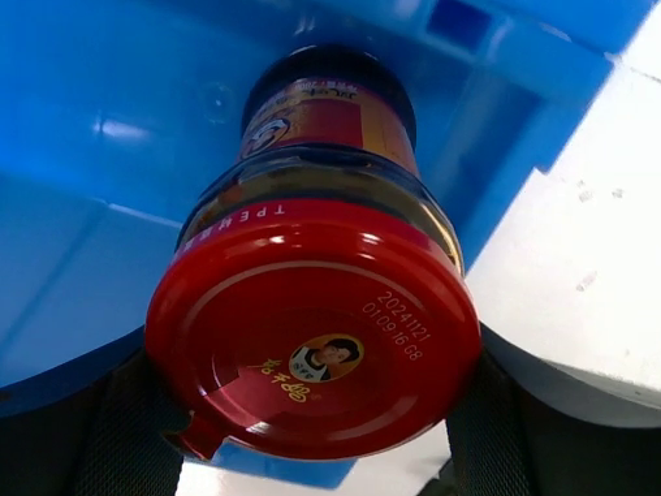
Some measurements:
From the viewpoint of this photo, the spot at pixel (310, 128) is 12.5 centimeters away.
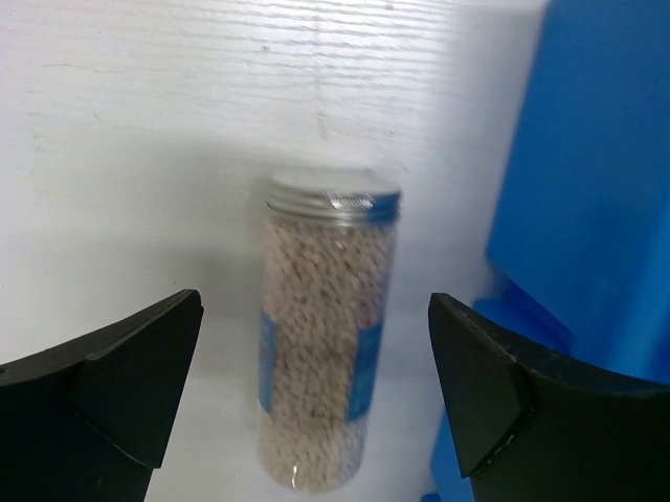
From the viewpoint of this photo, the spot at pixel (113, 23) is 17.6 centimeters away.
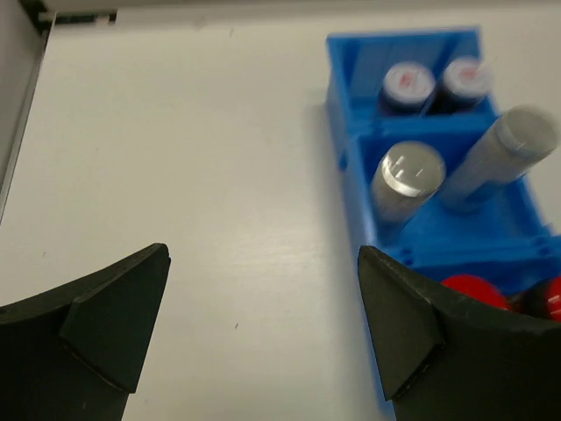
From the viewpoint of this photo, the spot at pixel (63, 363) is 7.8 centimeters away.
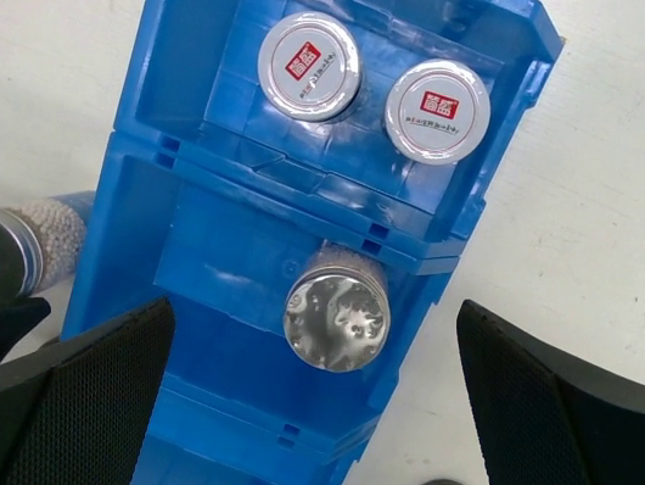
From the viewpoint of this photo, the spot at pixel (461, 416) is 42.9 centimeters away.
